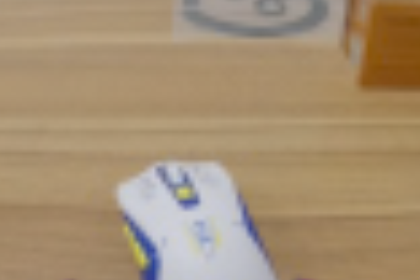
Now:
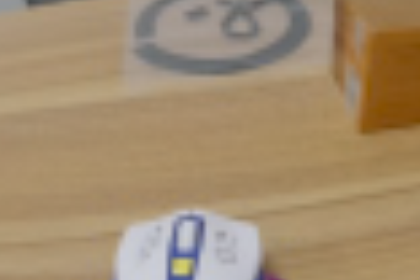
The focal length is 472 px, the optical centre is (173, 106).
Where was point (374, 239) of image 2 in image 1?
[363, 155]
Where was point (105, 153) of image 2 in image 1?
[154, 78]
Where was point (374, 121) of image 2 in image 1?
[371, 78]
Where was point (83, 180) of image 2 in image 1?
[136, 94]
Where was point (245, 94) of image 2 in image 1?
[270, 51]
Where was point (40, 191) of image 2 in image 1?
[99, 98]
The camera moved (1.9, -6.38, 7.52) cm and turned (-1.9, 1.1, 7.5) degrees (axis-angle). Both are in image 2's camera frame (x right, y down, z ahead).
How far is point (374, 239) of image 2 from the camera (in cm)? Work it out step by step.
Same point in image 1: (363, 155)
Lens distortion: too large to triangulate
Depth ~ 22.5 cm
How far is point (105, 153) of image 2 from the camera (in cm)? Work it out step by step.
Same point in image 1: (154, 78)
Lens distortion: small
Corrected for the turn = (154, 78) rotated by (1.9, -1.1, -7.5) degrees = (140, 66)
Disparity in y = 66 - 153 = -87 px
Pixels from centre = 66 - 106 = -40 px
Depth = (focal length * move down - pixels from centre * move ahead) / disparity = (472 * (-6.38) - (-40) * 7.52) / (-87) = (-3011.36 - (-300.8)) / (-87) = -2710.56 / (-87) = 31.2 cm
